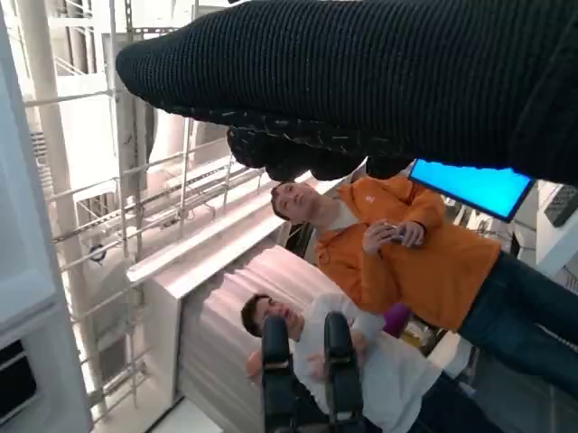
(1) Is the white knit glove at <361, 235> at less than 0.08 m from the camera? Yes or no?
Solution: not in the image
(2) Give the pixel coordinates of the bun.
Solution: can't see any bun
(3) Let me know whether the point at <433, 265> is farther from the camera than 0.8 m. Yes or no?
Solution: yes
(4) Find a glove and give the pixel.
Solution: <379, 73>
